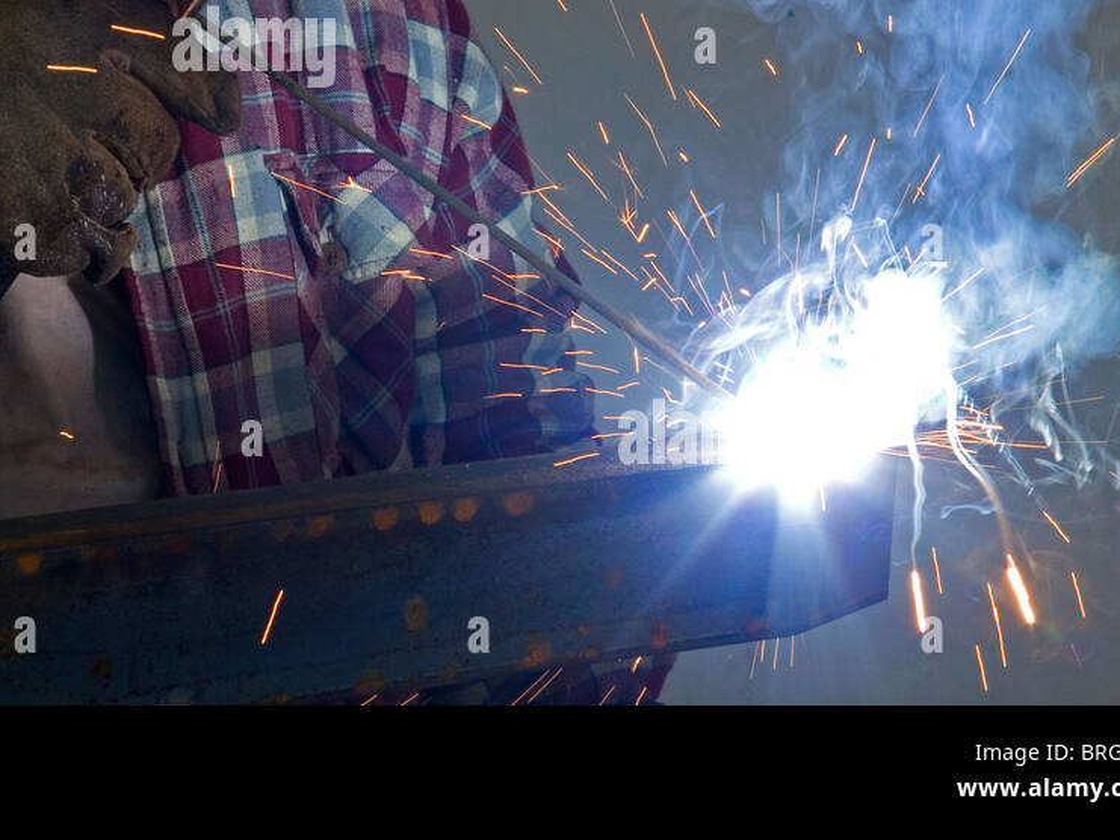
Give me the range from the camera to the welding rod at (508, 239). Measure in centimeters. 110.0 centimeters
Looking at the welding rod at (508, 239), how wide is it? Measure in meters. 0.004 meters
